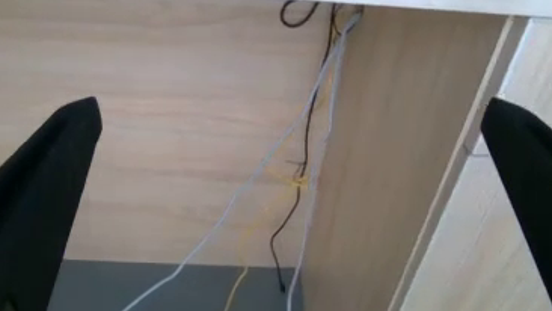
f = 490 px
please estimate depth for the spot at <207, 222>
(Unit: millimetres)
1117 millimetres
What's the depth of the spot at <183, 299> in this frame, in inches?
44.1 inches
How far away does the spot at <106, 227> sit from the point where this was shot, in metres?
1.118 metres
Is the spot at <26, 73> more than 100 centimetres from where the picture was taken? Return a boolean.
false
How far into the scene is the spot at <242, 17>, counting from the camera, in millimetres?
794 millimetres
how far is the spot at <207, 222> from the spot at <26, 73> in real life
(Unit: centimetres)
49.7 centimetres
